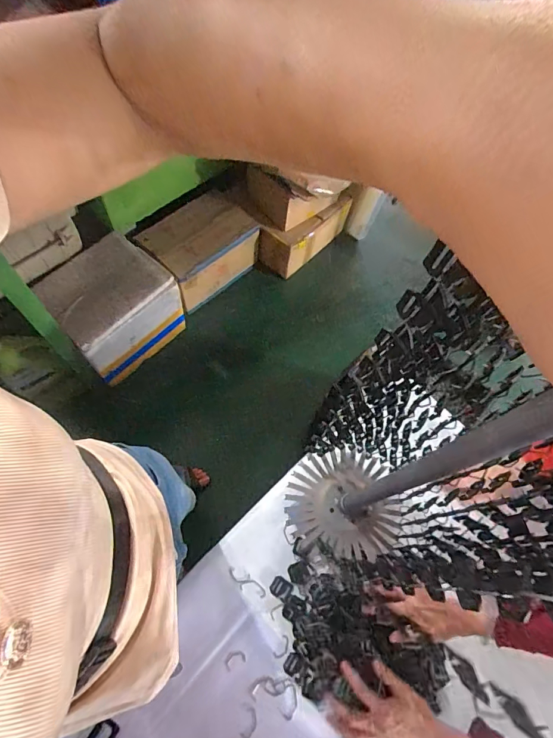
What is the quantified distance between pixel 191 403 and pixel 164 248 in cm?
59.6

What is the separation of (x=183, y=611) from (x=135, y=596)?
309 mm

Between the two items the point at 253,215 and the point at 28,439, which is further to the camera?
the point at 253,215

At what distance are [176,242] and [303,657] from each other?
1.346 m

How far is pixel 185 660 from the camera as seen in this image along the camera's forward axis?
2.027ft

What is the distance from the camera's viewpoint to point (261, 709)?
23.66 inches

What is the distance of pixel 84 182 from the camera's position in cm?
19.0

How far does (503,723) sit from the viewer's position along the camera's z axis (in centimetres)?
58.0

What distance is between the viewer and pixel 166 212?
144.7cm

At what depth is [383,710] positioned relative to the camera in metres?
0.579

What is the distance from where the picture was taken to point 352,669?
1.977ft

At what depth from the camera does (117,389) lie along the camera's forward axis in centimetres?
141.2

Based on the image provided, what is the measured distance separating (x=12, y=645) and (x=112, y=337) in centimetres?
111.6

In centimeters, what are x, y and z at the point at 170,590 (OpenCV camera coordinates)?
(-10.9, 22.9, 40.7)

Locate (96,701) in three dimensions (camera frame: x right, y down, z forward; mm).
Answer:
(-166, 306, 362)

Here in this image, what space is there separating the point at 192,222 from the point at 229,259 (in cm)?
19.4

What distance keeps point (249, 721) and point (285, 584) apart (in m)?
0.190

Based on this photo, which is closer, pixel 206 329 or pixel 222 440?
pixel 222 440

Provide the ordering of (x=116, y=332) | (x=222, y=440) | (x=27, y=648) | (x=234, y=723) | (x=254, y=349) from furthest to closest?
(x=254, y=349)
(x=222, y=440)
(x=116, y=332)
(x=234, y=723)
(x=27, y=648)

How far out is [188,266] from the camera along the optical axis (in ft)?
4.923

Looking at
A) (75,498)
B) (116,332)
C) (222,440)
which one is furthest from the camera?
(222,440)

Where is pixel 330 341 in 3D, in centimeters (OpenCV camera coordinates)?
(21.5, -10.8, 156.7)

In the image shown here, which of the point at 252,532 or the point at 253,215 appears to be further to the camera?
the point at 253,215
